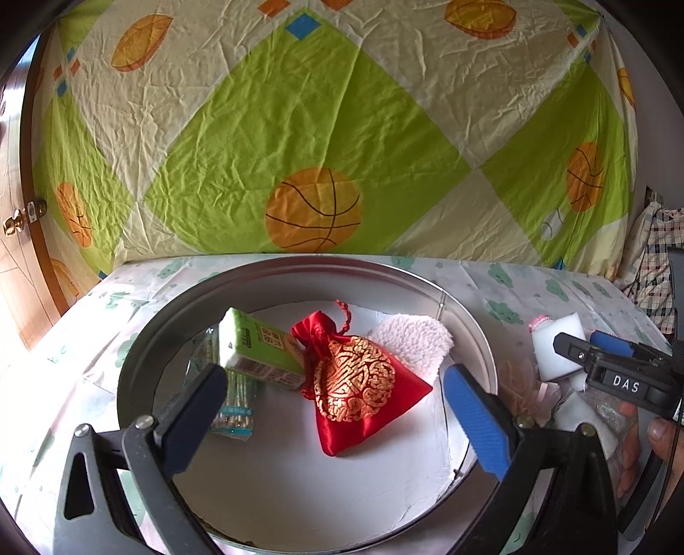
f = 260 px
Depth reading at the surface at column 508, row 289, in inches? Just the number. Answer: 13.8
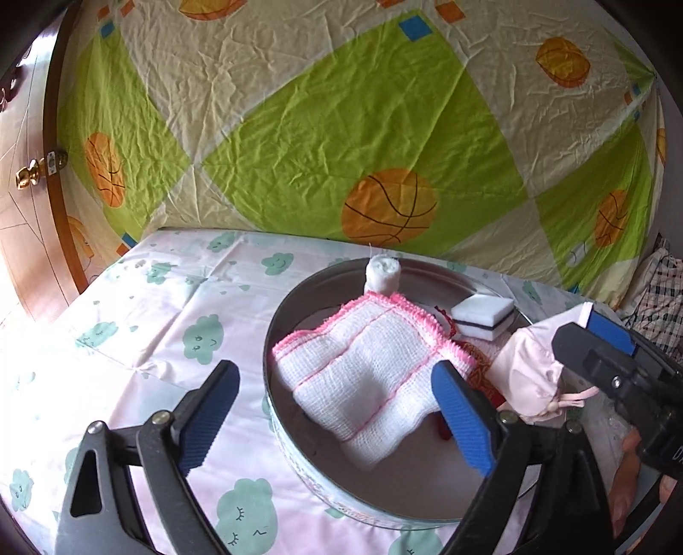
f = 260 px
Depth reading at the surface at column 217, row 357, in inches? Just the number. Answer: 9.0
